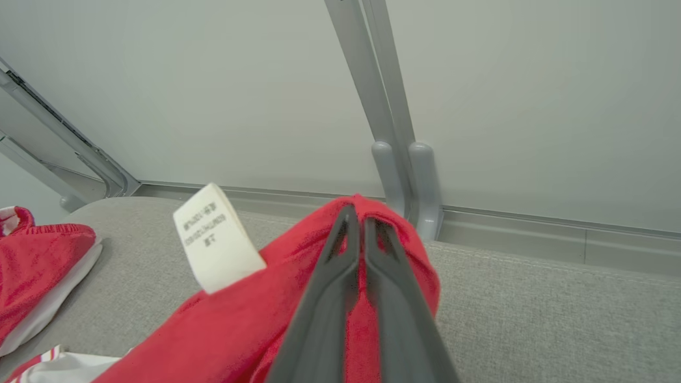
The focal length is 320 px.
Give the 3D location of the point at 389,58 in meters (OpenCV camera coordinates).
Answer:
(0.066, -0.178, 0.425)

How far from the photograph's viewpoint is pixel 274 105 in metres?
0.58

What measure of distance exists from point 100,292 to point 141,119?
592mm

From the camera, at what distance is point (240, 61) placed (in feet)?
1.74

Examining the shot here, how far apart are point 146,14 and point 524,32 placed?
0.57 m

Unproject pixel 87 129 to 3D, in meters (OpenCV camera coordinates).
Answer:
(-0.755, -0.187, 0.963)

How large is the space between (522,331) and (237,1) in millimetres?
504

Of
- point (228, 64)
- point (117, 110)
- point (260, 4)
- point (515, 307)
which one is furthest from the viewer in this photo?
point (117, 110)

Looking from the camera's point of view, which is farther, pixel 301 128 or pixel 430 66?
pixel 301 128

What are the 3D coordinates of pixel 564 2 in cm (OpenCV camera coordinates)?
(22.0, -18.5, 29.9)

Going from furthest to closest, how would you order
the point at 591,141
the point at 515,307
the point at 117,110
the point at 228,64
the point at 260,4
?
the point at 117,110 > the point at 228,64 > the point at 260,4 > the point at 591,141 > the point at 515,307

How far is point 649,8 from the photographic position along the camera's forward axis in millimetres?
273

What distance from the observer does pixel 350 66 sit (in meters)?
0.46

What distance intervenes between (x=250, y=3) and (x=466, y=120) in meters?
0.34

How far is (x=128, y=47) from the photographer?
60.6 centimetres

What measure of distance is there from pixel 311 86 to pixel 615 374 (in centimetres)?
48.1

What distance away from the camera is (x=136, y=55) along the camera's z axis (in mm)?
618

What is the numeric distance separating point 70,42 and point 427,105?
2.442ft

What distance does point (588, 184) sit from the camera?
44.3 centimetres

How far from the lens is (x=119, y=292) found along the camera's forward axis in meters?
0.33

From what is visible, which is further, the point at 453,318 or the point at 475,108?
the point at 475,108

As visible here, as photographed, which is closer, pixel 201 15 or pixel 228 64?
pixel 201 15

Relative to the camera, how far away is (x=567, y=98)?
1.203 ft
